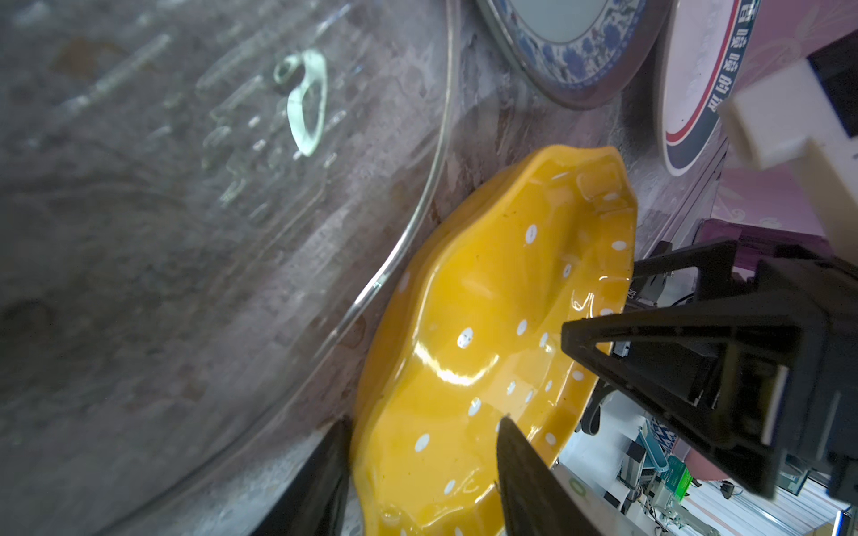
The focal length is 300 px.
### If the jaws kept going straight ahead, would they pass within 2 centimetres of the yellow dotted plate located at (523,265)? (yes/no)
no

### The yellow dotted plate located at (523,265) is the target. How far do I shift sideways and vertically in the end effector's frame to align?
right 4.2 centimetres; up 2.9 centimetres

